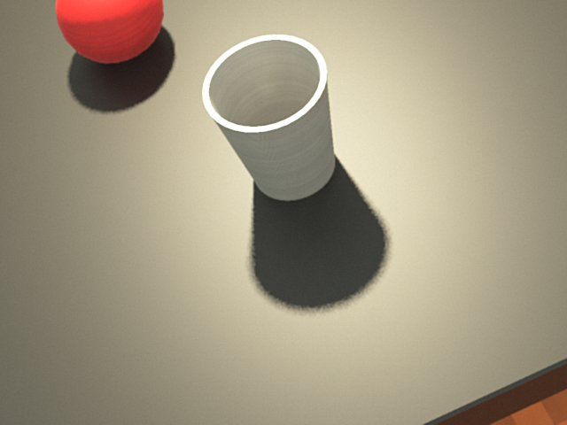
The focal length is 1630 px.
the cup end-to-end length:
9.7 cm
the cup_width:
6.7 cm
